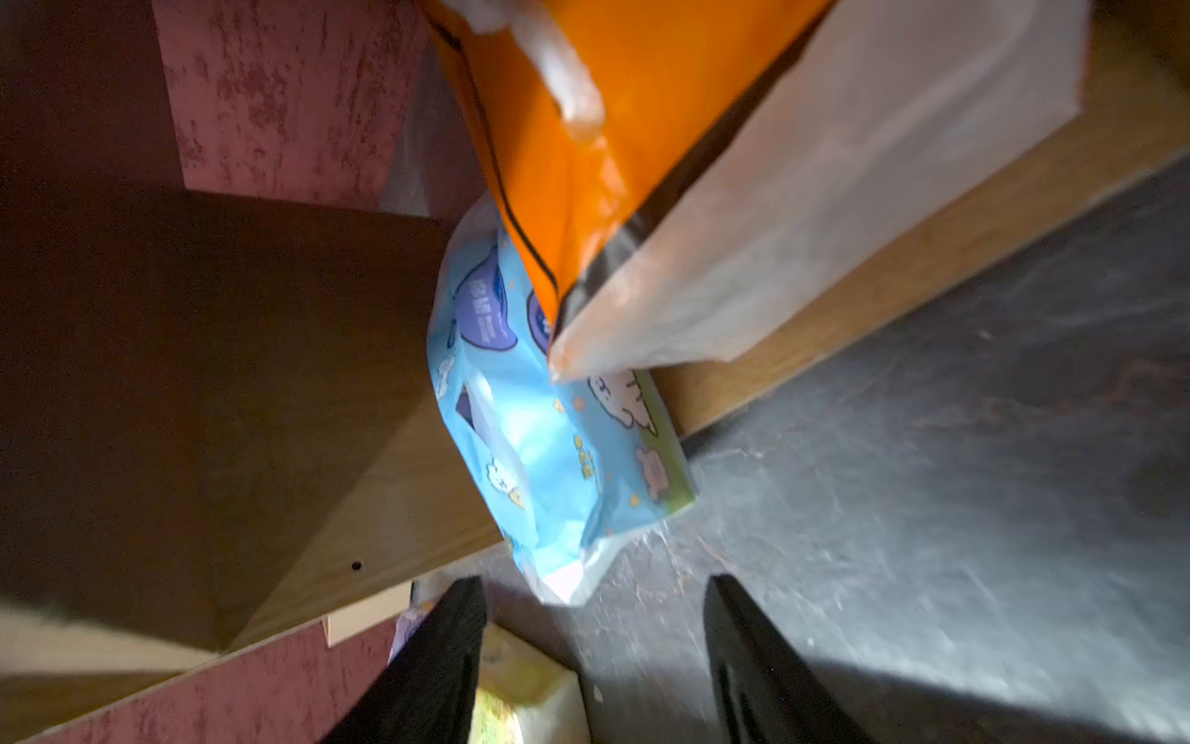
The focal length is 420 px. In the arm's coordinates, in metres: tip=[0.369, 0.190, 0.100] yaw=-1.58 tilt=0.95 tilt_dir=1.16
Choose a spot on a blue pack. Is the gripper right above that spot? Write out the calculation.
Blue pack: pixel (572, 451)
Spot straight below the gripper: (784, 496)
Offset right in the picture ~ -0.045 m
Offset up in the picture ~ 0.016 m
Picture right, in the arm's axes = (cos(yaw), sin(yaw)) = (cos(-1.58), sin(-1.58)) = (-0.009, -1.000)
Picture up, in the arm's axes = (-sin(yaw), cos(yaw)) = (1.000, -0.009)
Move = offset right * picture right + offset up * picture up = -0.045 * (-0.009, -1.000) + 0.016 * (1.000, -0.009) = (0.016, 0.045) m
New position = tip + move = (0.369, 0.190) + (0.016, 0.045) = (0.385, 0.235) m
Length of the move = sqrt(0.016**2 + 0.045**2) = 0.048 m
Lined up (within 0.02 m)? 0.048 >= 0.02, so no
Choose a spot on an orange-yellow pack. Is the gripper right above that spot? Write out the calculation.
Orange-yellow pack: pixel (683, 135)
Spot straight below the gripper: (784, 496)
Offset right in the picture ~ 0.028 m, after correcting for the viewing angle (in raw pixels, the point is left of the landing spot)
Offset up in the picture ~ 0.084 m
Picture right, in the arm's axes = (cos(yaw), sin(yaw)) = (cos(-1.58), sin(-1.58)) = (-0.009, -1.000)
Picture up, in the arm's axes = (-sin(yaw), cos(yaw)) = (1.000, -0.009)
Move = offset right * picture right + offset up * picture up = 0.028 * (-0.009, -1.000) + 0.084 * (1.000, -0.009) = (0.084, -0.029) m
New position = tip + move = (0.369, 0.190) + (0.084, -0.029) = (0.453, 0.161) m
Length of the move = sqrt(0.084**2 + (-0.029)**2) = 0.089 m
Lined up (within 0.02 m)? 0.089 >= 0.02, so no
